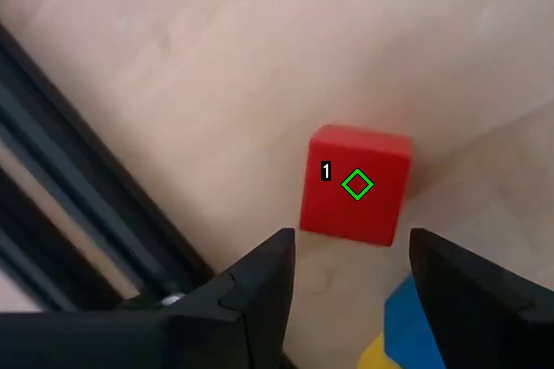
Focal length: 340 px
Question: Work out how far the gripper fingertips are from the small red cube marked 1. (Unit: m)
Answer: 0.024m, roughly.

